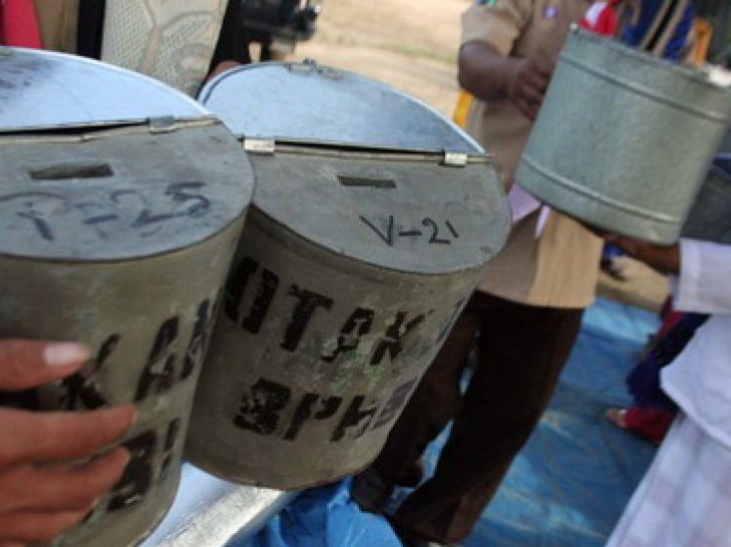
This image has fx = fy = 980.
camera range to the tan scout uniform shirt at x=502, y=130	1.84 m
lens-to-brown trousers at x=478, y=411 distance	1.98 m
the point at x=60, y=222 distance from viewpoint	0.81 m
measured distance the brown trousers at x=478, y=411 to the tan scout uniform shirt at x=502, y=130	0.57 m
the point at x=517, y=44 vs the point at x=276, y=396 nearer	the point at x=276, y=396
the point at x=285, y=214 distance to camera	0.94 m
